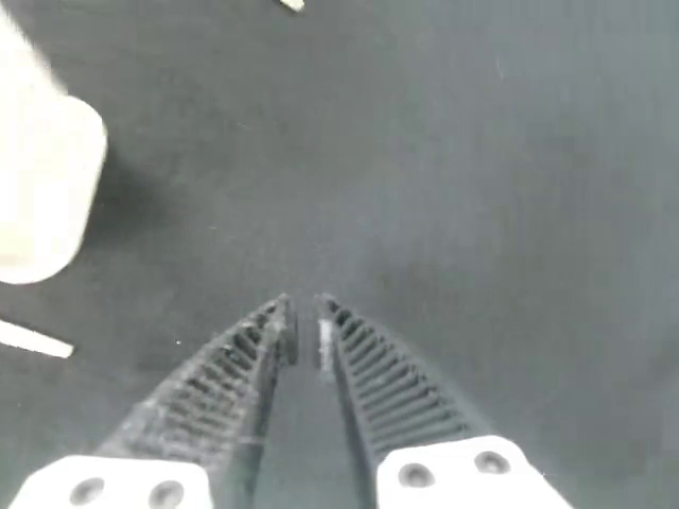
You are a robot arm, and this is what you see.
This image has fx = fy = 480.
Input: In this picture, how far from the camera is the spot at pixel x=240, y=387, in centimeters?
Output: 9.4 cm
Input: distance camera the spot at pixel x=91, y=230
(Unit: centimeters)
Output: 17.4 cm
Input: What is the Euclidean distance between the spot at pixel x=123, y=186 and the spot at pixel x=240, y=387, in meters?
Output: 0.115 m
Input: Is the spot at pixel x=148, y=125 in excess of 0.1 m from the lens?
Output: yes
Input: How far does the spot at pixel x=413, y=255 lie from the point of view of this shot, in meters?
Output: 0.195 m
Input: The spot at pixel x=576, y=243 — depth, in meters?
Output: 0.209 m
